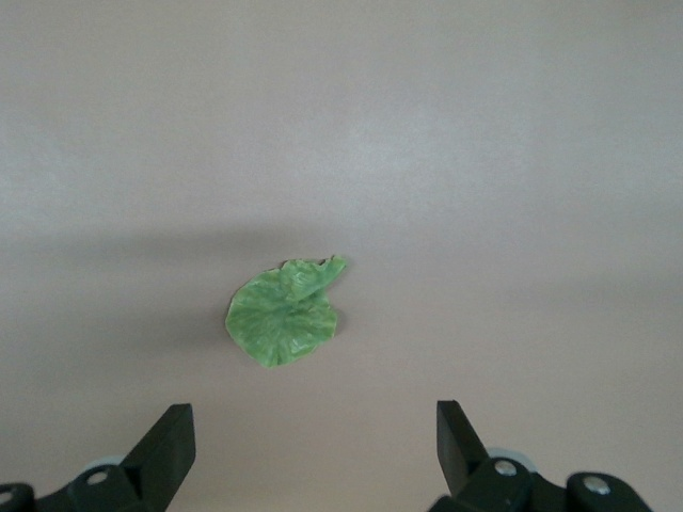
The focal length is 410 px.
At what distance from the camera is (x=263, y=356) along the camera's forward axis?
450 millimetres

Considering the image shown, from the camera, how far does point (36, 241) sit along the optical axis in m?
0.417

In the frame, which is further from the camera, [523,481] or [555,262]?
[555,262]

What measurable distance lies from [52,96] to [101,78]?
2.00 inches

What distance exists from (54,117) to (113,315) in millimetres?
205

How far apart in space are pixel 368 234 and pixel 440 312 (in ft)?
0.390

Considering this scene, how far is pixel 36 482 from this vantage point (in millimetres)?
452

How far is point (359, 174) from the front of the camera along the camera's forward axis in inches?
17.01

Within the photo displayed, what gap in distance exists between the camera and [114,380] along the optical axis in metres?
0.443

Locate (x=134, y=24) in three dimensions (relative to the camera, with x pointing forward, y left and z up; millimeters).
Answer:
(396, 203, 227)

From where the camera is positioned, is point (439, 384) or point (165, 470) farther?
point (439, 384)

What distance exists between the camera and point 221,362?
0.449 metres

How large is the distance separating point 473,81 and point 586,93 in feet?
0.411

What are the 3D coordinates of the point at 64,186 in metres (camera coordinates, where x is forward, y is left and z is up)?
(0.412, 0.282, 0.072)

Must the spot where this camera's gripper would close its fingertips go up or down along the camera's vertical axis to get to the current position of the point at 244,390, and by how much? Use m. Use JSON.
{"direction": "down", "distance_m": 0.088}

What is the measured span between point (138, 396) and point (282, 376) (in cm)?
15.8

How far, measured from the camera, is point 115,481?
102 mm

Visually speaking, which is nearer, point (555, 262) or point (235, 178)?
point (235, 178)

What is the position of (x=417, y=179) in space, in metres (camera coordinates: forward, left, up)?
(0.437, -0.078, 0.083)

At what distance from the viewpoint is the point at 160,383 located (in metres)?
0.448

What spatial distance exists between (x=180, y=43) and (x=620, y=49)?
1.491 ft

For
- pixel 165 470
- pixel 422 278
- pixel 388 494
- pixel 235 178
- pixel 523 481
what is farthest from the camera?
pixel 388 494

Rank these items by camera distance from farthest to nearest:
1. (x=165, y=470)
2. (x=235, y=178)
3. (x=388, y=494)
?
(x=388, y=494)
(x=235, y=178)
(x=165, y=470)

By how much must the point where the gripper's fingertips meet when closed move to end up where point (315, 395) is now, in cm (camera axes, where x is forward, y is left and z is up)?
(29.9, 2.1, -9.5)

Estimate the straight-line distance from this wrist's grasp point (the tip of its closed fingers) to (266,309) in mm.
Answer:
289

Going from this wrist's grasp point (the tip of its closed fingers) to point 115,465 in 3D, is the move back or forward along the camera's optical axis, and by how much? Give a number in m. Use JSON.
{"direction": "back", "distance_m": 0.054}

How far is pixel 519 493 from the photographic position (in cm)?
9.5
